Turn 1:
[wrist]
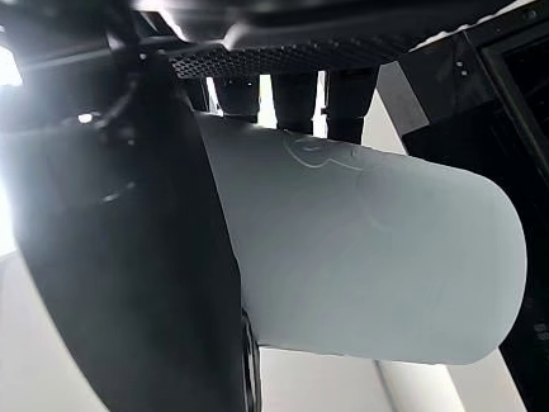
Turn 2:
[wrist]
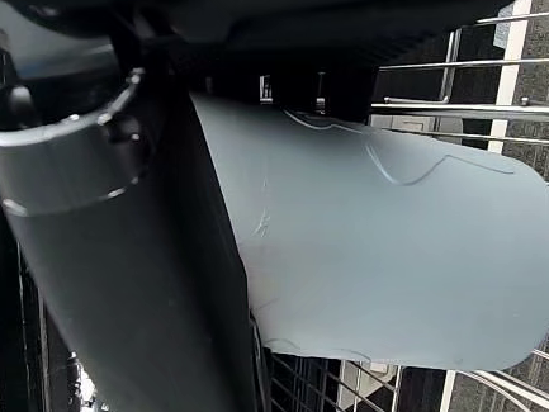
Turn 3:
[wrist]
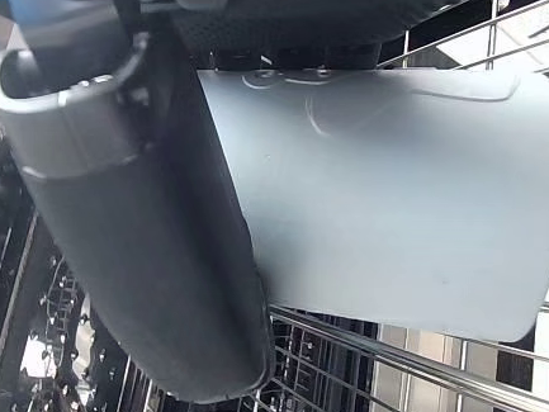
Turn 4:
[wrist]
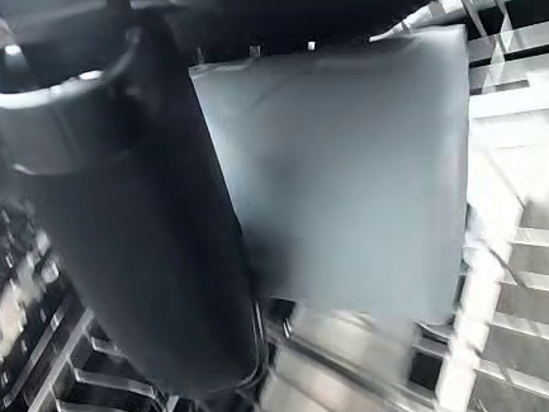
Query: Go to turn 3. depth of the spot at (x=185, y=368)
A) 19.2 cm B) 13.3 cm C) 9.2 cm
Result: C
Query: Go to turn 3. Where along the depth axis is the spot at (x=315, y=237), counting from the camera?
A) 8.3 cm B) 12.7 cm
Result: A
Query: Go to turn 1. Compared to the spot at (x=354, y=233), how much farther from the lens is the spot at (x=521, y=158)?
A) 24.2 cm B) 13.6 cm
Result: A
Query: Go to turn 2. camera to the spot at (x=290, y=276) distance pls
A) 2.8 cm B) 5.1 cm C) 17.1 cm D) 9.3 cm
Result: D
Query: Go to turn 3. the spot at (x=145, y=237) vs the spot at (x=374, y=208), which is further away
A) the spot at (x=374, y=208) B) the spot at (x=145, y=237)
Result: A
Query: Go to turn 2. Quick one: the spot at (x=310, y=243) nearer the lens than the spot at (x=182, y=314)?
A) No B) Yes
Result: A
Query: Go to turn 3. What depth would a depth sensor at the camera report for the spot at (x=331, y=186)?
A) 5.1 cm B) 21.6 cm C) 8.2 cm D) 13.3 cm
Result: C
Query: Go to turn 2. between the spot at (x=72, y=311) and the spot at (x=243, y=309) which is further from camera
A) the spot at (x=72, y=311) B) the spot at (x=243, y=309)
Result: B
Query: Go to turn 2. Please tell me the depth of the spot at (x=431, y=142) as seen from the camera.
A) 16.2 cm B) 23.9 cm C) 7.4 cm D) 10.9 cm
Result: D
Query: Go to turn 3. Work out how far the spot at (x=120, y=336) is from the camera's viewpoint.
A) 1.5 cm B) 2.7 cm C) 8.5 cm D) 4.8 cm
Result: C
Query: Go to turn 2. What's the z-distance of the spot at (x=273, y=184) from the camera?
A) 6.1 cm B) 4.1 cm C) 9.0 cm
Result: C
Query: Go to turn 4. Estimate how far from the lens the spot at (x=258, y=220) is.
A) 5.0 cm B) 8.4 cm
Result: B
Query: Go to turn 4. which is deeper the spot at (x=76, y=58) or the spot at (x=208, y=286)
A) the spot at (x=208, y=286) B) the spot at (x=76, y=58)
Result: A
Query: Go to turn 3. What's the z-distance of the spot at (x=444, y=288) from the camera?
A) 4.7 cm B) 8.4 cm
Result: B
